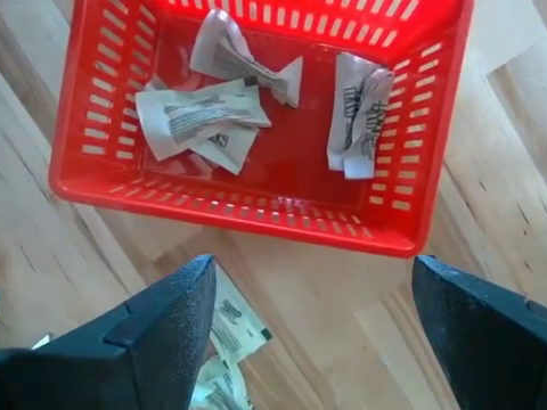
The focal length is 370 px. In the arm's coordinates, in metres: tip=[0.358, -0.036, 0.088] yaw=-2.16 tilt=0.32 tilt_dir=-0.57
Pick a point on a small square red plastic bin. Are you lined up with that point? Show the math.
Small square red plastic bin: pixel (290, 199)
Spot straight below the gripper: (311, 248)
Gap right in the image ≈ -0.009 m
Gap up in the image ≈ 0.018 m
Image right, in the arm's axes = (cos(yaw), sin(yaw)) = (cos(-2.16), sin(-2.16)) = (-0.556, -0.831)
Image up, in the arm's axes = (-sin(yaw), cos(yaw)) = (0.831, -0.556)
Move = gap right × image right + gap up × image up = -0.009 × (-0.556, -0.831) + 0.018 × (0.831, -0.556) = (0.020, -0.003) m
New position = tip + move = (0.358, -0.036) + (0.020, -0.003) = (0.378, -0.039) m
Length of the move = √(0.020² + (-0.003)²) = 0.02022 m
Lined up (within 0.02 m)? 0.02022 ≥ 0.02, so no
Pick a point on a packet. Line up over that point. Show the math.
Packet: pixel (223, 60)
Spot straight below the gripper: (311, 248)
Gap right in the image ≈ -0.042 m
Gap up in the image ≈ 0.088 m
Image right, in the arm's axes = (cos(yaw), sin(yaw)) = (cos(-2.16), sin(-2.16)) = (-0.556, -0.831)
Image up, in the arm's axes = (-sin(yaw), cos(yaw)) = (0.831, -0.556)
Move = gap right × image right + gap up × image up = -0.042 × (-0.556, -0.831) + 0.088 × (0.831, -0.556) = (0.096, -0.014) m
New position = tip + move = (0.358, -0.036) + (0.096, -0.014) = (0.454, -0.050) m
Length of the move = √(0.096² + (-0.014)²) = 0.097 m
Lined up before the move (within 0.02 m)? 0.097 ≥ 0.02, so no
